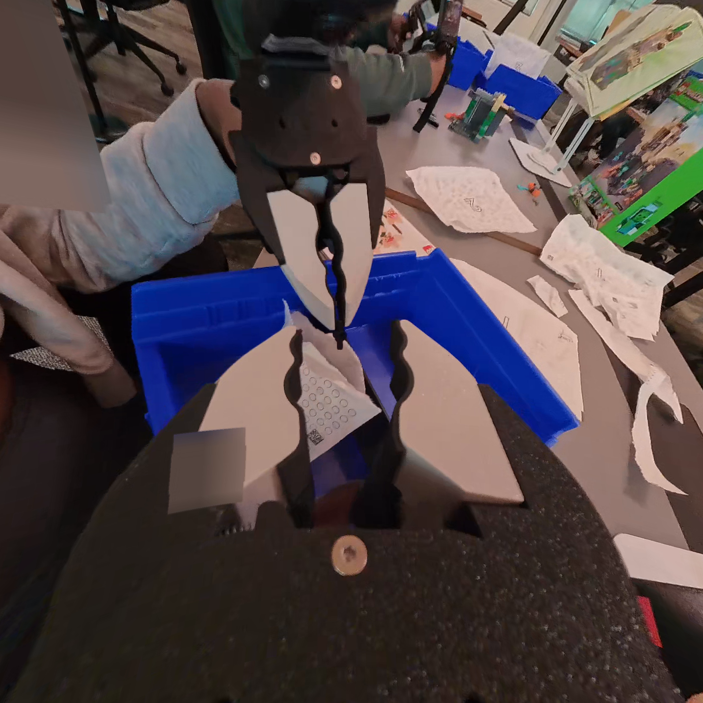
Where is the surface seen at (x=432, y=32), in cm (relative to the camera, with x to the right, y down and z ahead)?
(17.8, -70.1, 64.9)

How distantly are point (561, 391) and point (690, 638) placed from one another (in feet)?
0.873

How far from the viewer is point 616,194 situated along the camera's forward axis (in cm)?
67.8

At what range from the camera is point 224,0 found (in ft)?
1.866

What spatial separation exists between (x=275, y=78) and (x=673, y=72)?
903mm

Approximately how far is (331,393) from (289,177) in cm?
13.9

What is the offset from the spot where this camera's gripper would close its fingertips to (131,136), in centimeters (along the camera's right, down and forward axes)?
(-16.8, -15.5, 8.3)

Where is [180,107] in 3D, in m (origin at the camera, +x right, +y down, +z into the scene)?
(-0.120, -0.170, 0.206)

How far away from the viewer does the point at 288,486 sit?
0.233 feet

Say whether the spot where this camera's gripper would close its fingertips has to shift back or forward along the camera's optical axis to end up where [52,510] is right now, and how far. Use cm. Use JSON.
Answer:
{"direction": "forward", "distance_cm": 10.4}

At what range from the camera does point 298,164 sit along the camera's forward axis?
169 mm

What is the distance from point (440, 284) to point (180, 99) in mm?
267

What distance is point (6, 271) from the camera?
0.704 feet

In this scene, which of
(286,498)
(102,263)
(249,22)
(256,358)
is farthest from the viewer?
(102,263)

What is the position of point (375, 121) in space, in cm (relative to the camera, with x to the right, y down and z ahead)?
(5.7, -54.2, 69.5)

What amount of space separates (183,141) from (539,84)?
1.488 meters

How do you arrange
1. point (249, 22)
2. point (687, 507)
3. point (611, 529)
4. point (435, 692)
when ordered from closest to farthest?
point (435, 692), point (249, 22), point (611, 529), point (687, 507)

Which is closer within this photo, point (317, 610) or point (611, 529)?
point (317, 610)

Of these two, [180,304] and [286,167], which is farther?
[180,304]

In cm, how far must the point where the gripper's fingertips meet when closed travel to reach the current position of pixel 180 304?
14.5

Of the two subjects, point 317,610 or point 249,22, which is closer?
point 317,610

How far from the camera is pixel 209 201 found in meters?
0.246

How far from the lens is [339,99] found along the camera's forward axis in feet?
0.558

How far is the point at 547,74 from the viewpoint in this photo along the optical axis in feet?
11.900

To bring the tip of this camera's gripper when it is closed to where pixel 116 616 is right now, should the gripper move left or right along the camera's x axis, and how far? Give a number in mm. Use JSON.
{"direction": "left", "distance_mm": 33}

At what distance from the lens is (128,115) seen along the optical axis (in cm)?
160.9

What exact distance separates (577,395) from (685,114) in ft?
2.181
